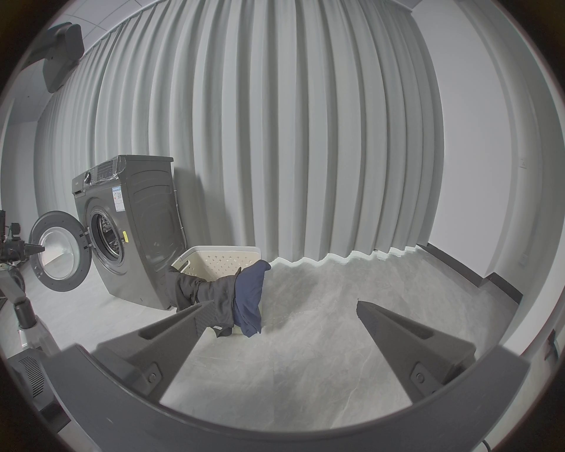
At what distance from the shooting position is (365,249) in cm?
122.1

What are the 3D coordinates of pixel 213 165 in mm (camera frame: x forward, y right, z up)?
(954, -474, 417)

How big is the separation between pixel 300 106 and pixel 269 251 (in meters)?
1.031

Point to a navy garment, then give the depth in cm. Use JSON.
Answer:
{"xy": [249, 290], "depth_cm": 47.3}

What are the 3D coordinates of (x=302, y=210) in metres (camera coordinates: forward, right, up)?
(1.092, 0.146, 0.109)

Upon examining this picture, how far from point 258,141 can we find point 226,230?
68.6 centimetres

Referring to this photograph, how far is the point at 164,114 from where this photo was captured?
79.1 centimetres

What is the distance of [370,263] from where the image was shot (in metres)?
1.148

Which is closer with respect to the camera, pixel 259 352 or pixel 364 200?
pixel 259 352

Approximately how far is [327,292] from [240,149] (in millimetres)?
1061

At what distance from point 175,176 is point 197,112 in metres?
0.474

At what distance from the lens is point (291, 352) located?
53.8 cm

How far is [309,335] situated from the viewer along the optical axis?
24.17 inches

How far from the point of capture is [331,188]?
1037 millimetres

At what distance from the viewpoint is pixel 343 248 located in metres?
1.194

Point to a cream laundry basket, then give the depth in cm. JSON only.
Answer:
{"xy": [215, 262], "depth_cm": 75.4}

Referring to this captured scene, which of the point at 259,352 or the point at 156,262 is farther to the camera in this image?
the point at 156,262

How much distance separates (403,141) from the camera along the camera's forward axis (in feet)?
2.924

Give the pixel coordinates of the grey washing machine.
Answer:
(126, 223)

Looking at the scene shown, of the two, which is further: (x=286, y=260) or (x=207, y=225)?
(x=286, y=260)
